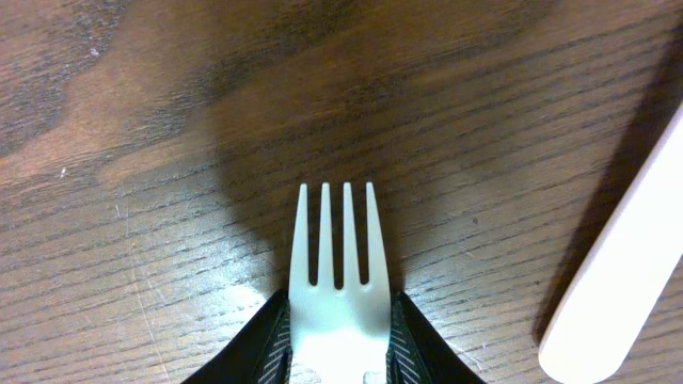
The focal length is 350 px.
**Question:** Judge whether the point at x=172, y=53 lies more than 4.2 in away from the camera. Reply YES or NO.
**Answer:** NO

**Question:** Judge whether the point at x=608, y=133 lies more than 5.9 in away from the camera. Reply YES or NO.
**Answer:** NO

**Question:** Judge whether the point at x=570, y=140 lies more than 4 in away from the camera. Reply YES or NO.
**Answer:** NO

